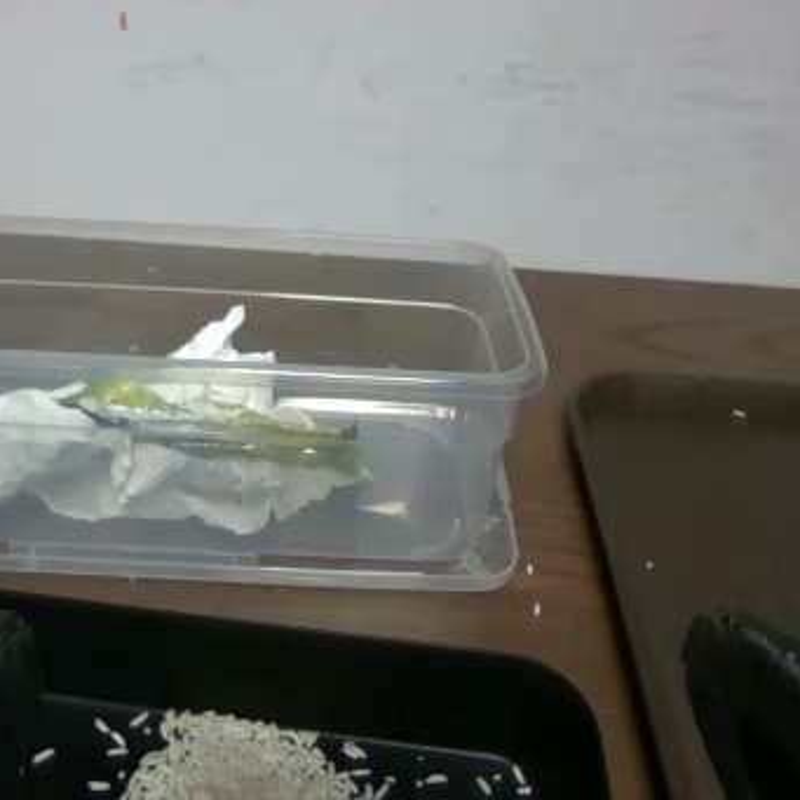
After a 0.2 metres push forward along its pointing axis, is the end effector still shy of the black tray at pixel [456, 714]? no
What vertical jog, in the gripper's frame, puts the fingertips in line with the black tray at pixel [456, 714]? 0.137 metres down
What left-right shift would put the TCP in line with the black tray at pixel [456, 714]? 0.032 metres to the right
